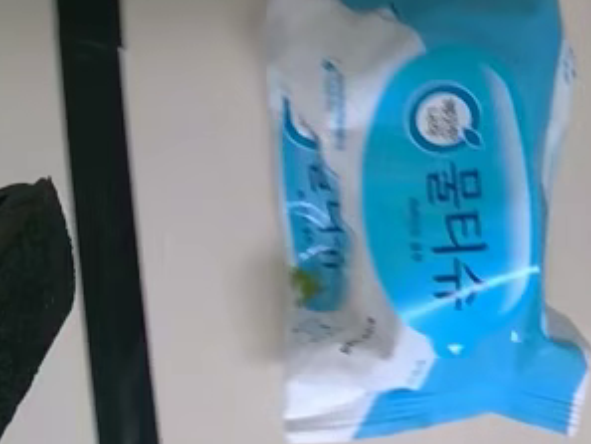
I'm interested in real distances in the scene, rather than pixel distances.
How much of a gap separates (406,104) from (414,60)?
0.040 ft

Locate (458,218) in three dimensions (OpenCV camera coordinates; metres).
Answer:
(0.043, -0.001, 0.201)

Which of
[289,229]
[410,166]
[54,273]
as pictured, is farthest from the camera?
[289,229]

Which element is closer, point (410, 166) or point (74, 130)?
point (410, 166)

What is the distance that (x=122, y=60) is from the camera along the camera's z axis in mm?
245

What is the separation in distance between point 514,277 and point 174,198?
107mm

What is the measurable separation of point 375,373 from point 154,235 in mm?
81

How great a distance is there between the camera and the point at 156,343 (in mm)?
250

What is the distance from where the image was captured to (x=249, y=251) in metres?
0.25

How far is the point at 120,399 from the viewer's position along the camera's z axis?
250mm

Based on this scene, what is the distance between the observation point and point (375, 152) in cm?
20.5

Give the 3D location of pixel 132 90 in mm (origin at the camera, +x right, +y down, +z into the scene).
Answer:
(-50, -41, 246)

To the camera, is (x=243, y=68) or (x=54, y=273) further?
(x=243, y=68)

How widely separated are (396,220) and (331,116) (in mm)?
33

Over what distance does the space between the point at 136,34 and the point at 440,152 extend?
10.5cm

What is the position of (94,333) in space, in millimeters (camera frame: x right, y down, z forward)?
(-60, 33, 248)

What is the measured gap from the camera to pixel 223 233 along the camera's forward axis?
0.818 feet

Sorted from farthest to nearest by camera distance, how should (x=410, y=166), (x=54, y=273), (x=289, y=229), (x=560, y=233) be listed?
(x=560, y=233)
(x=289, y=229)
(x=410, y=166)
(x=54, y=273)

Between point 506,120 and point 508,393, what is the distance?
0.268ft

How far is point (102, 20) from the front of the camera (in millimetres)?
244

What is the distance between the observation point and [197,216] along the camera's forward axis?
0.25m

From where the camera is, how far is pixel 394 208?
205 millimetres

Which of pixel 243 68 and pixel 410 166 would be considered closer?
pixel 410 166
